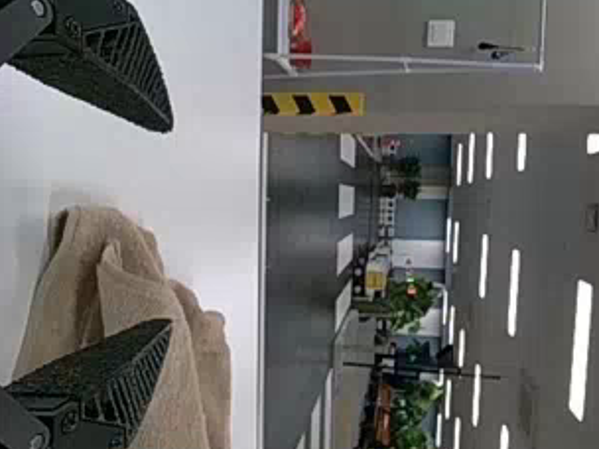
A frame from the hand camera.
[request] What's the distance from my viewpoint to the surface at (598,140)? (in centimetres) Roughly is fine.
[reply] Maybe 351 centimetres.
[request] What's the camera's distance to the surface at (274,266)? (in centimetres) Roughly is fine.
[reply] Approximately 357 centimetres.
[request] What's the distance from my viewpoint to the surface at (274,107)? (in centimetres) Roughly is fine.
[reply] 224 centimetres.
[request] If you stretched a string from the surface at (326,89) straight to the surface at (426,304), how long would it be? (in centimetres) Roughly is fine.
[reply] Just about 759 centimetres.
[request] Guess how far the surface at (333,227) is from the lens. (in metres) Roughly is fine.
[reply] The camera is 6.46 metres from the surface at (333,227).
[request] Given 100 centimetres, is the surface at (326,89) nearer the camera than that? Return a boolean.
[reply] False
